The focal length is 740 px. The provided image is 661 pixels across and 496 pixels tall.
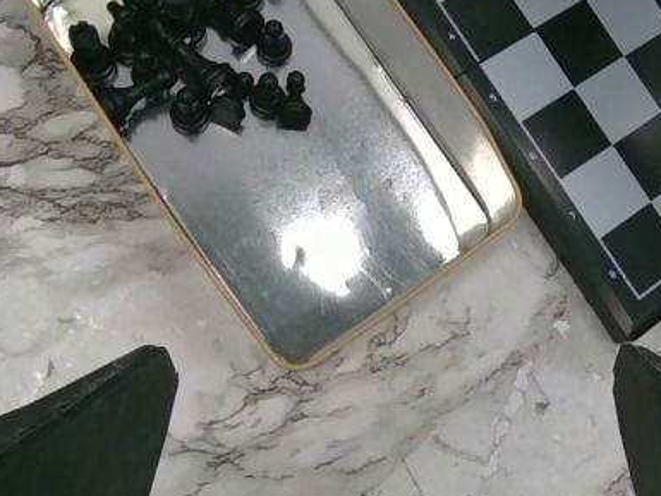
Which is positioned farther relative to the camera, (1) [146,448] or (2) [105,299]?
(2) [105,299]

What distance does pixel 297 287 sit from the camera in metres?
0.322

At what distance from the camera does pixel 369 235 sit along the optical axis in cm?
32.8

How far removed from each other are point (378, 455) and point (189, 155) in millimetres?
151

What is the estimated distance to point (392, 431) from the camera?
31.7 centimetres

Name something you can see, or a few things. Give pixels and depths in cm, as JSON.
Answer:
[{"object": "gold-rimmed tin", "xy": [345, 206], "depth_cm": 32.9}]

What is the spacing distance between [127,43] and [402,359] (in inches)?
6.89

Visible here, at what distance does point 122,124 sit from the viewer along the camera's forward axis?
32.3 cm

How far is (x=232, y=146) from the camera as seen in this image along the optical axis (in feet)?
1.083

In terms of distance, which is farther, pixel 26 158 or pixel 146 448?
pixel 26 158

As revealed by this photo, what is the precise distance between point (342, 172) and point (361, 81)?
0.043m

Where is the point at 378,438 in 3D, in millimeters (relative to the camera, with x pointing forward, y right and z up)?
(316, 21, -81)

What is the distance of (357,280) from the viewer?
0.324 meters

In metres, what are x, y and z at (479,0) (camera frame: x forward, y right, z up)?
(0.336, 0.069, 0.113)

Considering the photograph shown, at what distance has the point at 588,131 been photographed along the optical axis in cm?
33.0

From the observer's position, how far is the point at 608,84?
33.5 centimetres

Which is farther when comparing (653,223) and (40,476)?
(653,223)

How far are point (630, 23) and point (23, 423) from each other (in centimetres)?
32.6
